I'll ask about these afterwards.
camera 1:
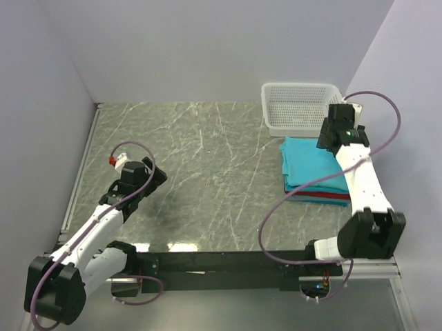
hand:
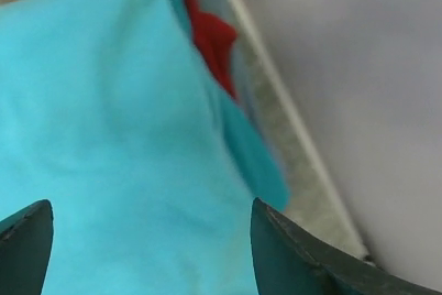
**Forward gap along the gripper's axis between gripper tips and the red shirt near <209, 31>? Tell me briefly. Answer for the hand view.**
Close to 5.9 inches.

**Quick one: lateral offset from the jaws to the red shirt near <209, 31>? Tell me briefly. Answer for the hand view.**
Probably 1.2 inches right.

